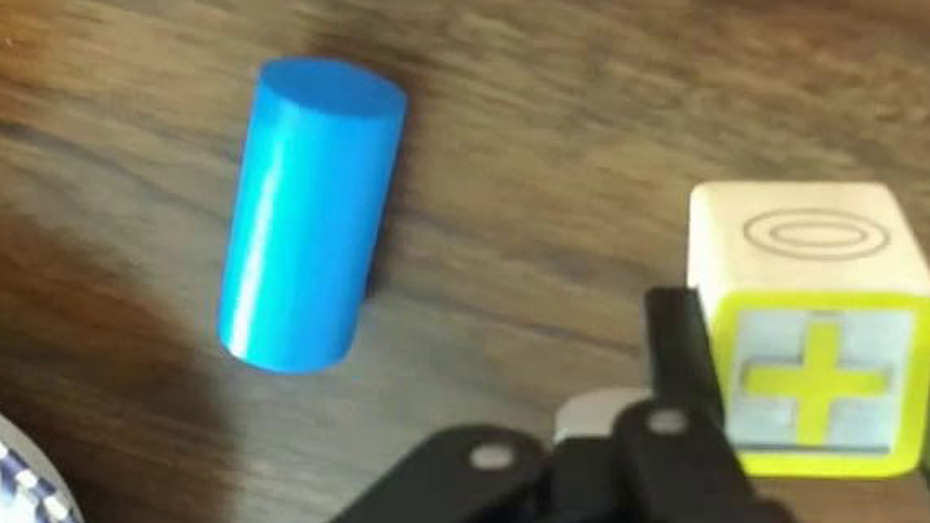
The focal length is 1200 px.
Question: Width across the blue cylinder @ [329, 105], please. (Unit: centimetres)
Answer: 2.9 cm

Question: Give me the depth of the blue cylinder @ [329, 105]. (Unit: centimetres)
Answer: 23.3 cm

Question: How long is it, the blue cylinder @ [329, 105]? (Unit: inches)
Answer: 2.6 in

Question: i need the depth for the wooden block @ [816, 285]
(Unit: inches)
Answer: 5.9 in

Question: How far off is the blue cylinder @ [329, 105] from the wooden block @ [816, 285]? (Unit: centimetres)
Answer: 11.9 cm

